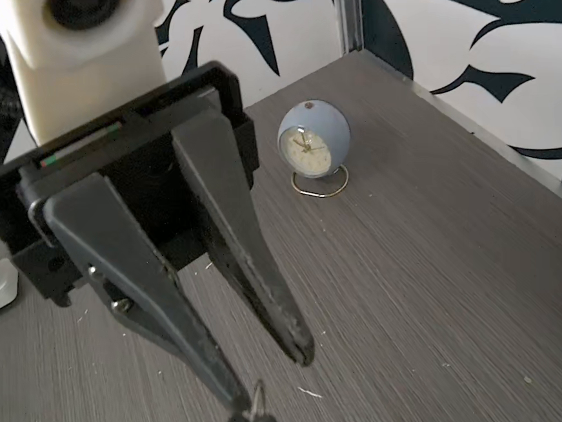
(1) How far is the surface at x=473, y=48 from where the picture was taken?
Solution: Estimated at 22.1 in.
(2) Tell me whether the surface at x=24, y=265 is closer to the camera than the surface at x=541, y=26.
Solution: yes
(3) Please give distance of the surface at x=305, y=180 from the surface at x=136, y=230.
Solution: About 18.1 in apart.
(4) Tell me how far into the scene the surface at x=99, y=142 sits, measured from the camera.
Solution: Looks like 5.6 in.
(5) Estimate depth: the surface at x=119, y=192.
Solution: Close to 5.8 in.
